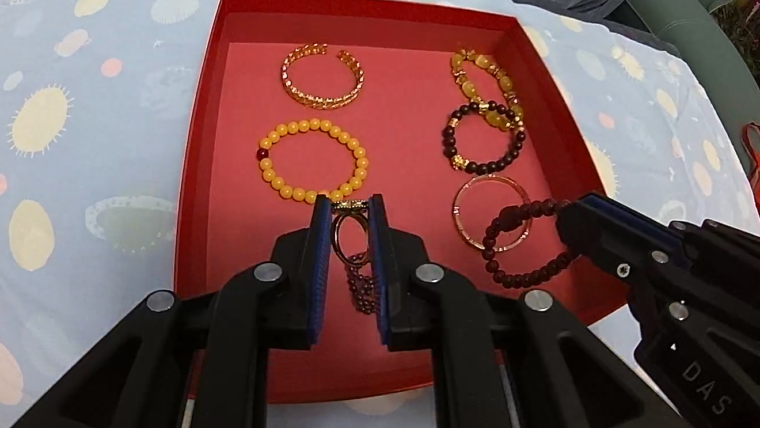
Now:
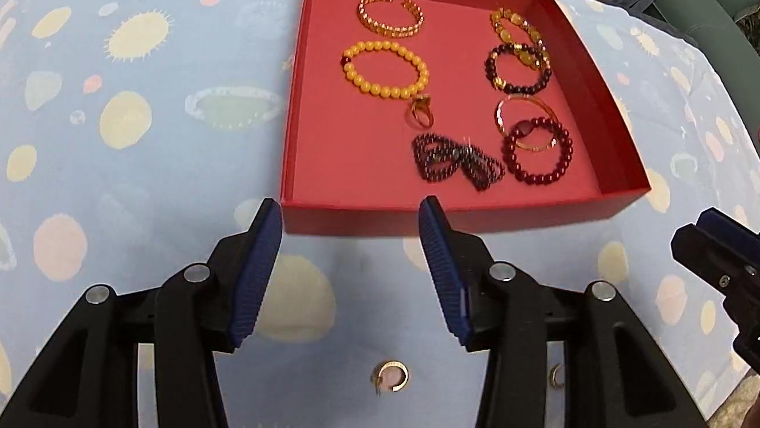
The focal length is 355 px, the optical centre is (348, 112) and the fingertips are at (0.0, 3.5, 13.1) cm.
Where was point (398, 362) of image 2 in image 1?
out of view
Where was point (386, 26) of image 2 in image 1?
[314, 97]
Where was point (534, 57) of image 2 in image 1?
[503, 117]
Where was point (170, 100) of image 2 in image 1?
[70, 213]
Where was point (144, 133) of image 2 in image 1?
[50, 255]
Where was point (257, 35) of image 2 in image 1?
[160, 117]
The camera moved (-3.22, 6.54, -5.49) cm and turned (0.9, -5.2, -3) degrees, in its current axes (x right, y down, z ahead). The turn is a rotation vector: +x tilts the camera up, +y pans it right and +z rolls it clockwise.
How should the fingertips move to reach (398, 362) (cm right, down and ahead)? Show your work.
Same point in image 1: out of view, so can't triangulate
Depth by eye: about 15.0 cm
Right of the camera: about 2.6 cm
Down from the camera: about 13.0 cm
From the fingertips = (right, down, depth) - fingertips = (2.6, 13.0, 15.0) - (0.0, 3.5, 13.1) = (2.6, 9.5, 1.9) cm
Between the fingers? no
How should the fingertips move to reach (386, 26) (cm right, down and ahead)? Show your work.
Same point in image 1: (314, 97)
Lens distortion: small
Without the rotation = (314, 97) rotated by (-0.9, 5.2, 3) degrees = (347, 102)
Parallax in y = 102 - 26 = 76 px
Pixels from centre = 102 - 112 = -10 px
Depth = (focal length * move down - pixels from centre * move ahead) / parallax = (355 * 6.54 - (-10) * (-5.49)) / 76 = (2321.7 - 54.9) / 76 = 2266.8 / 76 = 29.8 cm
Right of the camera: about 3.2 cm
Down from the camera: about -7.4 cm
From the fingertips = (right, down, depth) - fingertips = (3.2, -7.4, 29.8) - (0.0, 3.5, 13.1) = (3.2, -10.9, 16.7) cm
Between the fingers? no
